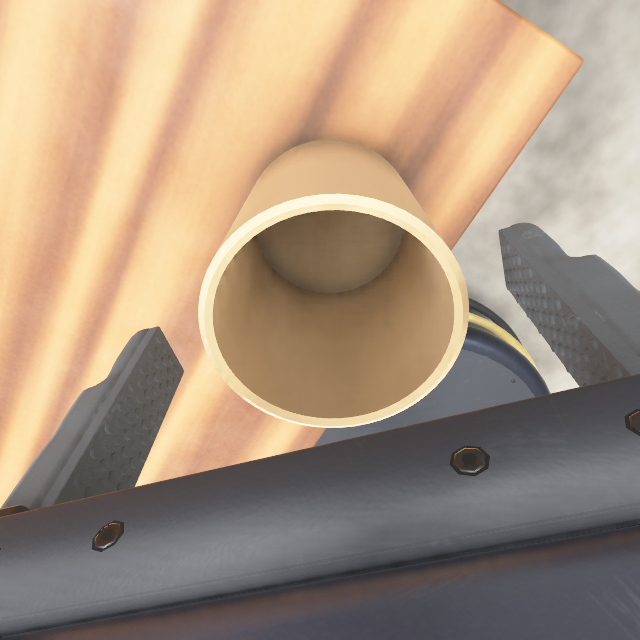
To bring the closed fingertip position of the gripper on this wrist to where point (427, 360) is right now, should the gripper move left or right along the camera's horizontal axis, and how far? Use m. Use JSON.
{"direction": "right", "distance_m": 0.031}

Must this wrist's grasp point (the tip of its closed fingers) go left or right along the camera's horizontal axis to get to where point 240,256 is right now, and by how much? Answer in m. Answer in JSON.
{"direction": "left", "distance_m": 0.031}

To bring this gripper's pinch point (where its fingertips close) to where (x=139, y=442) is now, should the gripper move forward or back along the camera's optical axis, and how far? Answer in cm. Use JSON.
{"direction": "back", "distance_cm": 2.4}

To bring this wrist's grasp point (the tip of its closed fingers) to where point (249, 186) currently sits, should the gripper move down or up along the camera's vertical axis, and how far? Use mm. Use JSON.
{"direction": "up", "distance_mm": 53}

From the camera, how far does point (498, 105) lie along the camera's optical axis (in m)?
0.189

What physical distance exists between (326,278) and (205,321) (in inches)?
3.77

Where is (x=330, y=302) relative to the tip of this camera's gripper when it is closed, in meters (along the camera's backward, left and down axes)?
(-0.061, -0.002, -0.003)

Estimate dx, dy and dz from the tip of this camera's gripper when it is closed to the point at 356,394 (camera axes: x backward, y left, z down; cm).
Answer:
(-0.6, -1.0, 2.9)

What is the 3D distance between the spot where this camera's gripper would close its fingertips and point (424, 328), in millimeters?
33

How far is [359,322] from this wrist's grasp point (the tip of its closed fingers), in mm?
45

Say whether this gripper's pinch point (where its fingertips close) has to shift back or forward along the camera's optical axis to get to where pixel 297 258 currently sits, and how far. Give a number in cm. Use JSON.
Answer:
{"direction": "forward", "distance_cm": 6.0}

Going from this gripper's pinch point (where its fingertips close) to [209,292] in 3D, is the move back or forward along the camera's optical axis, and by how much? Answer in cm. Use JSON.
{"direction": "back", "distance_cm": 2.6}

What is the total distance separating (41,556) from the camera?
6.8 cm

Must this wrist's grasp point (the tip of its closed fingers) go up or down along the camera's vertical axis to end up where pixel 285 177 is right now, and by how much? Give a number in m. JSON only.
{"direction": "up", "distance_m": 0.039}

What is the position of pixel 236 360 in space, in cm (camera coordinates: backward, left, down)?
(-15.0, 2.6, 1.3)

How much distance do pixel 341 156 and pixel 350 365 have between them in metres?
0.073

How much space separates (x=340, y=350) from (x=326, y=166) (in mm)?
70

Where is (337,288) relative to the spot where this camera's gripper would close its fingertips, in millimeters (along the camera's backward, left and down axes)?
(-68, -6, -10)

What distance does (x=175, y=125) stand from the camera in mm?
194

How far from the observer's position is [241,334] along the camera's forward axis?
0.527ft
